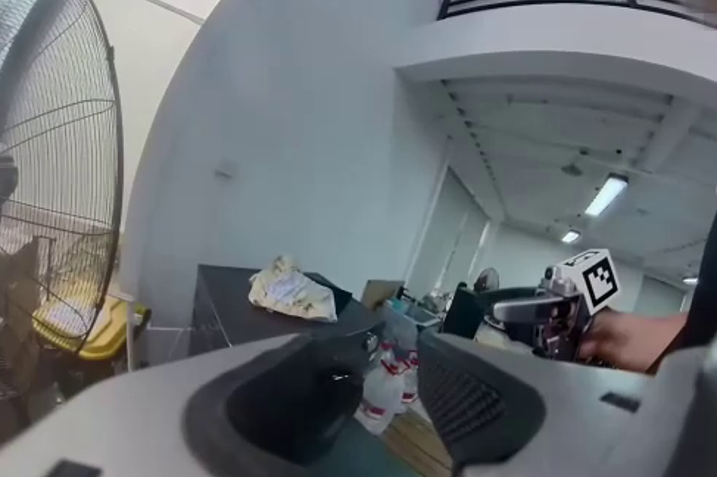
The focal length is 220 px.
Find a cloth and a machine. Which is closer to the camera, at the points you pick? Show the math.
Cloth: pixel (284, 289), depth ≈ 69.8 cm
Machine: pixel (236, 304), depth ≈ 59.2 cm
Compare the depths: 59.2 < 69.8
Answer: machine
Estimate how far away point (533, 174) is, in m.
2.70
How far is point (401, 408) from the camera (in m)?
1.45
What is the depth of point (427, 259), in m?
3.22
